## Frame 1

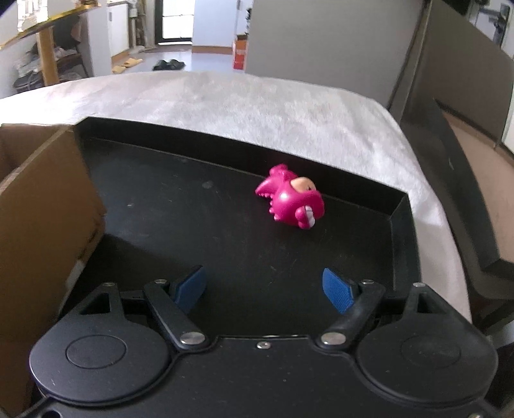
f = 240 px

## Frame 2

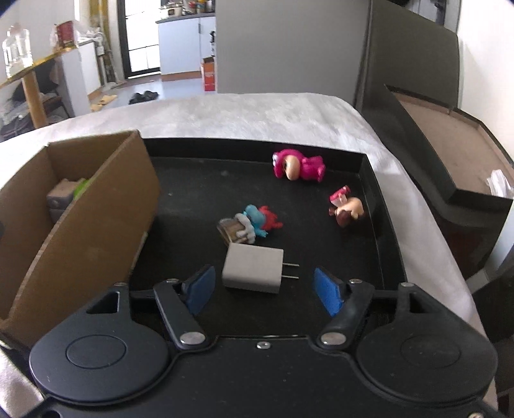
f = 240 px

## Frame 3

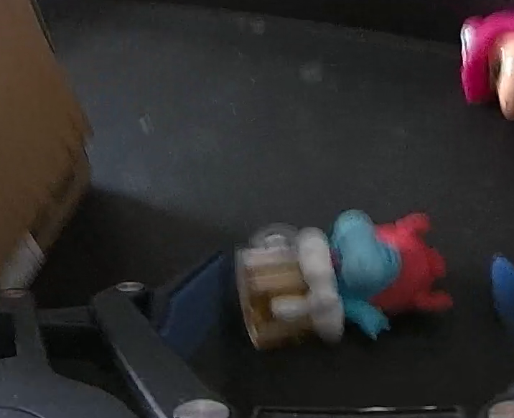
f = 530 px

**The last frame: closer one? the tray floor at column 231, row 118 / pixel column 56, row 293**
pixel column 56, row 293

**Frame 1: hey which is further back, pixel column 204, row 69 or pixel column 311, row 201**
pixel column 204, row 69

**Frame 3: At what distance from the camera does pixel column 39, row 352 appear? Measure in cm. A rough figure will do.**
8

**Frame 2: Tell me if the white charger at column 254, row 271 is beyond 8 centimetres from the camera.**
yes

